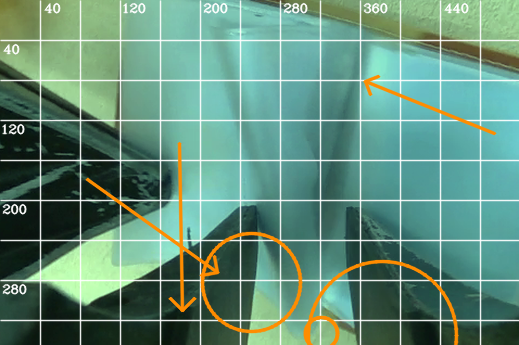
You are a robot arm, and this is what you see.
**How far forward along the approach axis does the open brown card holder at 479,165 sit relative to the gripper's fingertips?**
0.5 cm.

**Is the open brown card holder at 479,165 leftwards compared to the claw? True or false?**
False.

